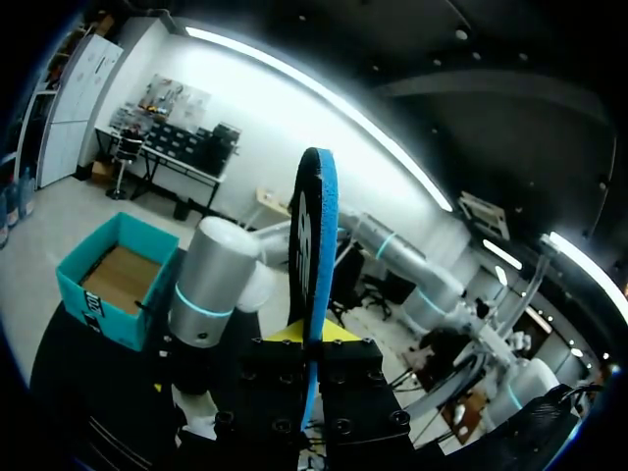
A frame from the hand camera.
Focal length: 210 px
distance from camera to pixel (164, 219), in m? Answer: 2.17 m
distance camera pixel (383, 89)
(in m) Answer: 2.19 m
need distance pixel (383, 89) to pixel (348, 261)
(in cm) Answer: 237 cm
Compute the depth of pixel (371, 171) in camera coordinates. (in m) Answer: 3.42 m
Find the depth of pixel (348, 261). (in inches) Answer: 80 in
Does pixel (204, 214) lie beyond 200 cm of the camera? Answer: yes
